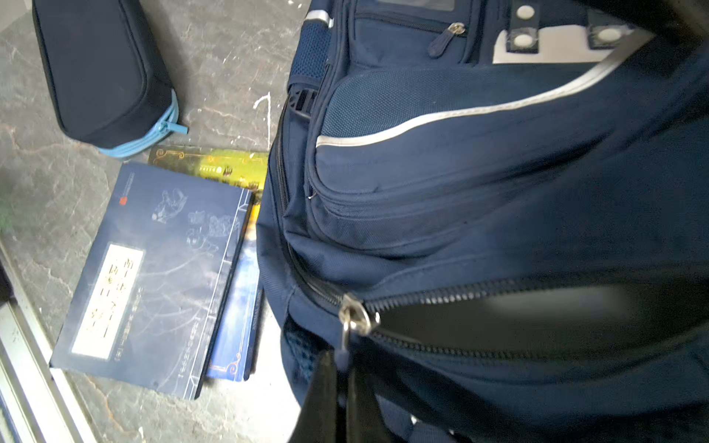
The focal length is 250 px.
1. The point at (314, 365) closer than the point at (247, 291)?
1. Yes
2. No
1.
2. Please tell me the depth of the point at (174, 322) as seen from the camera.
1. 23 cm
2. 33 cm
1.
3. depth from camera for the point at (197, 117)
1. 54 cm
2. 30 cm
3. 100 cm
2.
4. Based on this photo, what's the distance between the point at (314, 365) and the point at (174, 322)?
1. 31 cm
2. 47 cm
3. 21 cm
3.
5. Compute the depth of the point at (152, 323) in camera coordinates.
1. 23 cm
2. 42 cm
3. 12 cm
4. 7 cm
1.
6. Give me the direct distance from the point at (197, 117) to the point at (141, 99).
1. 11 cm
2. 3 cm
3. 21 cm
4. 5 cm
4.
